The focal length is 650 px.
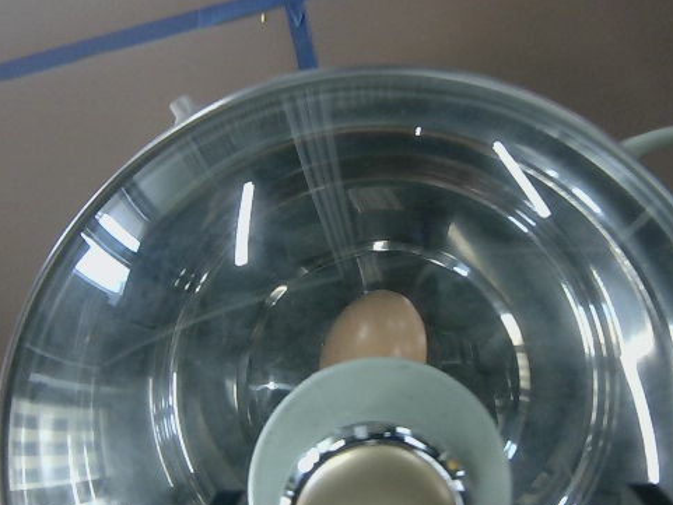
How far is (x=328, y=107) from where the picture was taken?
0.213 m

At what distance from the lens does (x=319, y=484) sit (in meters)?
0.148

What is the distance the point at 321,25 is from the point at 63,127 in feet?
0.476

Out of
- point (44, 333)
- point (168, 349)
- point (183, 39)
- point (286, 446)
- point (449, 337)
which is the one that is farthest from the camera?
point (183, 39)

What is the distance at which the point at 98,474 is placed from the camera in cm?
23.0

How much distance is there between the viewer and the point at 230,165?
22.7 cm

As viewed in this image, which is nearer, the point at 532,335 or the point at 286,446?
the point at 286,446

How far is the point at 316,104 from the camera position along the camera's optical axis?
212mm

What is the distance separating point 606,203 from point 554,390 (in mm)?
90

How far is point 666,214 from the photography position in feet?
0.641

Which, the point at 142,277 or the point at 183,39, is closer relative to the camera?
the point at 142,277

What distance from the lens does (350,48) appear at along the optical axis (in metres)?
0.337

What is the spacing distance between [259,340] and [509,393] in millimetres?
112

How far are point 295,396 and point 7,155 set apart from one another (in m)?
0.262

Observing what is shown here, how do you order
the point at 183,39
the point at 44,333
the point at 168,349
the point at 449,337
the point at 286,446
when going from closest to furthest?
the point at 286,446
the point at 44,333
the point at 168,349
the point at 449,337
the point at 183,39

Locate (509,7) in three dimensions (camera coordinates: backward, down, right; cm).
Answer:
(-32.8, -12.6, 8.9)

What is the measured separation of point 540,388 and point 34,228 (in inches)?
10.58

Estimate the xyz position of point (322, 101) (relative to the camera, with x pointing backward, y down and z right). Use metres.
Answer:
(-0.211, -0.049, -0.004)

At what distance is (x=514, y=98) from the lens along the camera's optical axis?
0.197 m

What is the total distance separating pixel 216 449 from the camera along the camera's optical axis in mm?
276

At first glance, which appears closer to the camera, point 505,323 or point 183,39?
point 505,323

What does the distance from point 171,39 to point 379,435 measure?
267 mm

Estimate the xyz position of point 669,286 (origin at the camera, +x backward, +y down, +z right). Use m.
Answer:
(-0.204, 0.011, 0.109)
